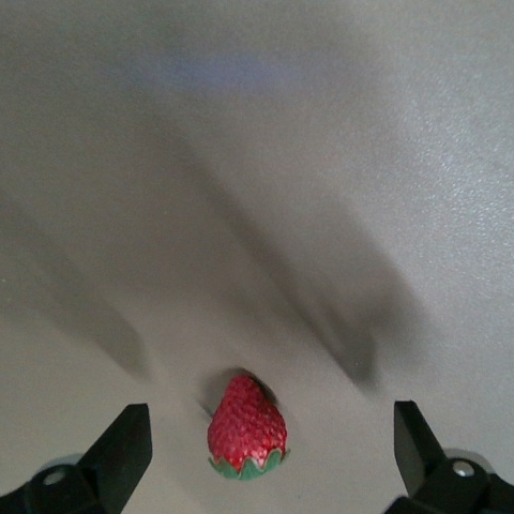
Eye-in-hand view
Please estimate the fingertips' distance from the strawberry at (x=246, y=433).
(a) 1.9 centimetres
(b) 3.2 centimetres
a
